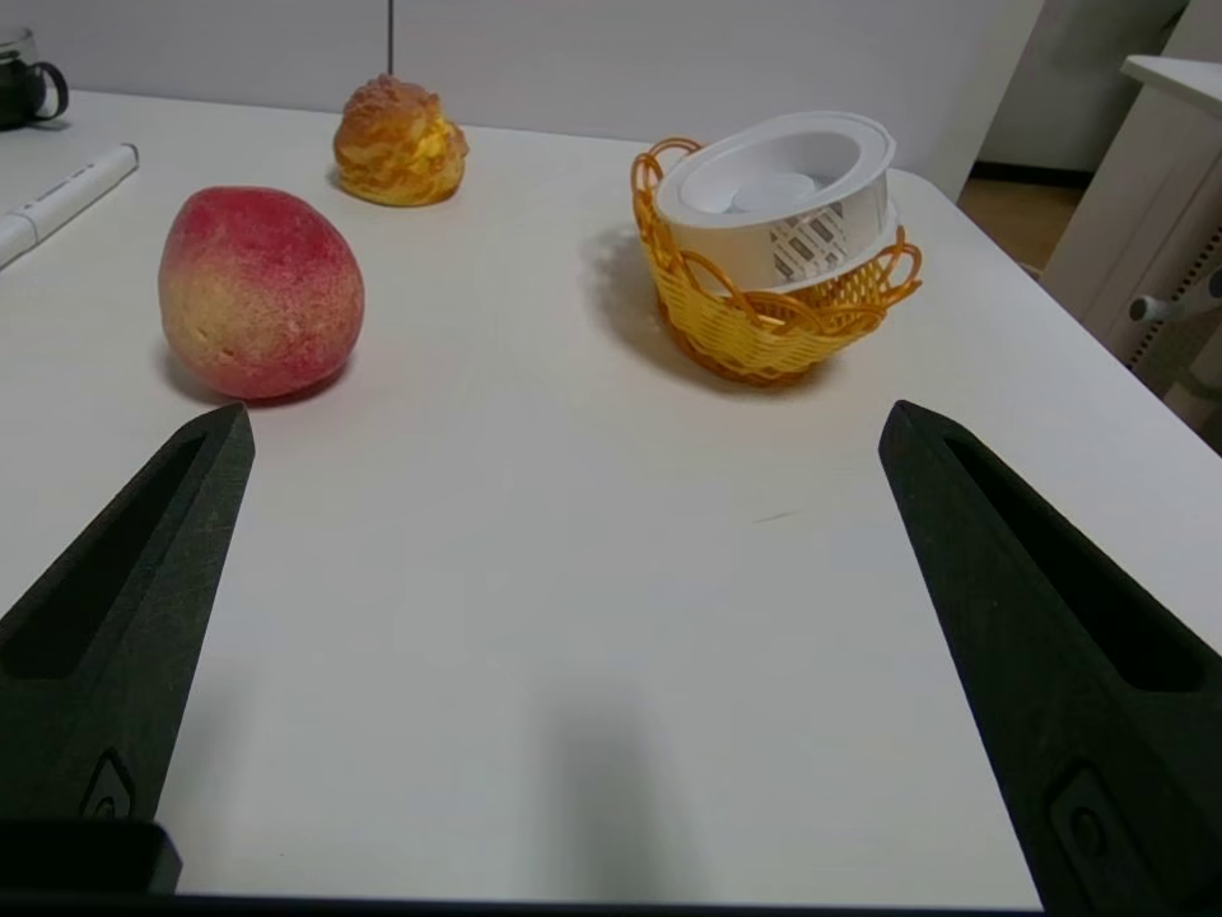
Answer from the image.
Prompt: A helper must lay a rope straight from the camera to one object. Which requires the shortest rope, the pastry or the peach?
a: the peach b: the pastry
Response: a

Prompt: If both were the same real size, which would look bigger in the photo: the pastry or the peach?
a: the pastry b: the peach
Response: b

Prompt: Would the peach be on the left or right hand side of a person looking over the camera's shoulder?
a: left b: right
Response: a

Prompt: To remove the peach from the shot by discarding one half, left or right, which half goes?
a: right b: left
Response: b

